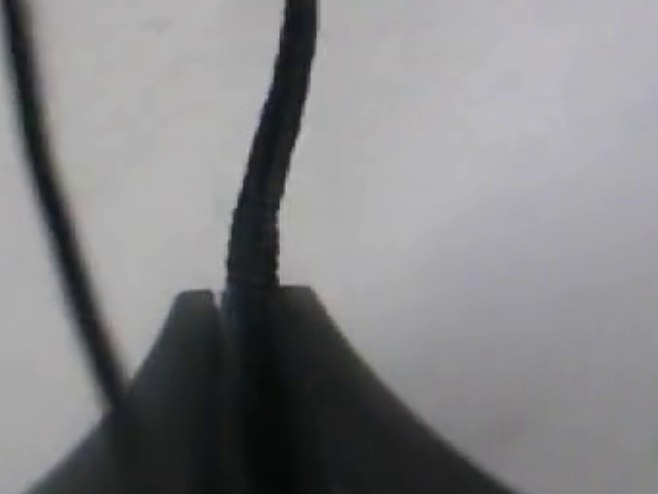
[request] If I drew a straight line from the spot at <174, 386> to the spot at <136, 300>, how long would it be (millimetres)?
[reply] It comes to 151 millimetres.
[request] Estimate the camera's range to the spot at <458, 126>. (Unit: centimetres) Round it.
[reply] 23 centimetres from the camera.
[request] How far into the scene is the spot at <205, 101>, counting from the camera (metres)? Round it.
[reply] 0.24 metres or so.
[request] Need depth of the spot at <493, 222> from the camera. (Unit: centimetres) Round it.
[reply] Maybe 23 centimetres.
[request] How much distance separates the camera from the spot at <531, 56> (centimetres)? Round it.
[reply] Roughly 23 centimetres from the viewpoint.
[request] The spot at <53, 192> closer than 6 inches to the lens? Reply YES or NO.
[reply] NO
